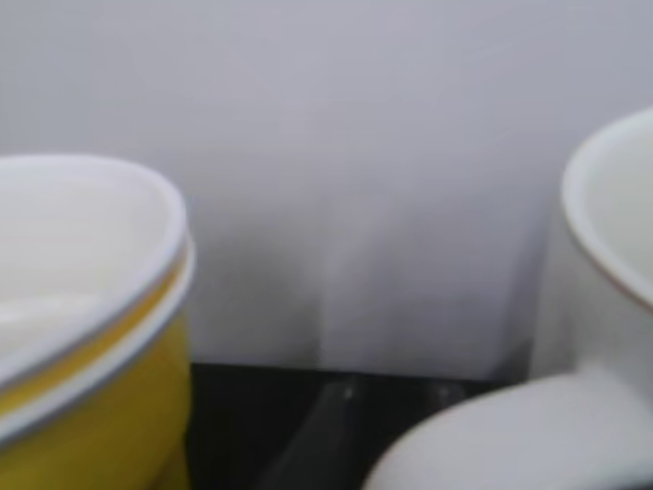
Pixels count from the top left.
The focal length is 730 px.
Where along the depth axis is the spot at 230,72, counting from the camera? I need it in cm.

29.2 cm

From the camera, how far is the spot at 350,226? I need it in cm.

31.8 cm

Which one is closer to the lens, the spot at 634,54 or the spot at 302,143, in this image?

The spot at 634,54

